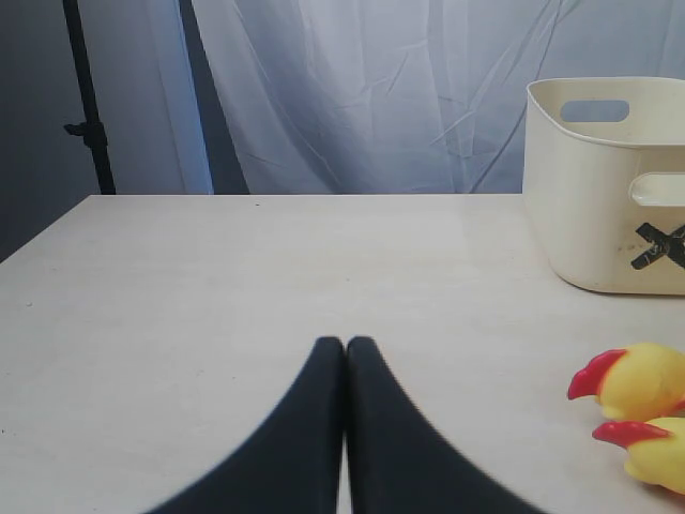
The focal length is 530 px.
Lateral shift needed to align the end effector with the small chicken located at <636, 380>? A rough figure will do.
Right 176 mm.

From the wrist camera's point of view, how high or low is the small chicken located at <636, 380> relative to the gripper's aim? A rough figure will do.
Down 124 mm.

Compute the distance along the gripper's forward axis from the finger tips to the small chicken located at <636, 380>. A rough figure will do.
Approximately 169 mm.

